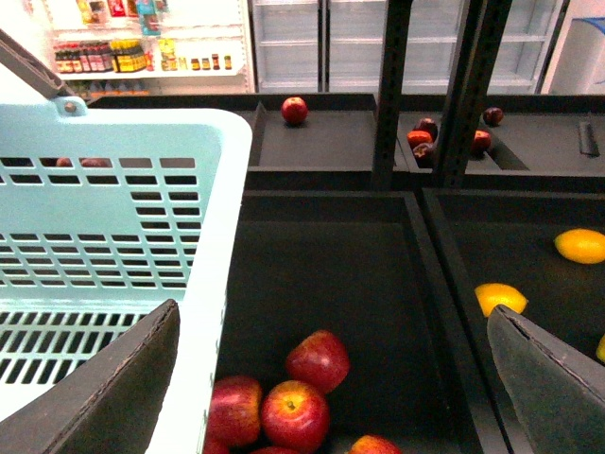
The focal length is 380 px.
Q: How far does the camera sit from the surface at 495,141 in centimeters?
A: The depth is 120.8 cm.
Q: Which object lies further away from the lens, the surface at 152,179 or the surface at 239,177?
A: I think the surface at 152,179.
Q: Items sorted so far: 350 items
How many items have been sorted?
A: 350 items.
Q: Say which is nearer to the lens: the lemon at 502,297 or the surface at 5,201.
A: Looks like the surface at 5,201.
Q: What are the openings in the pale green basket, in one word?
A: Slots
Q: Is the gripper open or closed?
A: The gripper is open.
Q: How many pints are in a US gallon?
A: There are 8 pints in a US gallon.
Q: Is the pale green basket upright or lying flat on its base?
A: The pale green basket is tipped up, with its slotted side facing the camera.
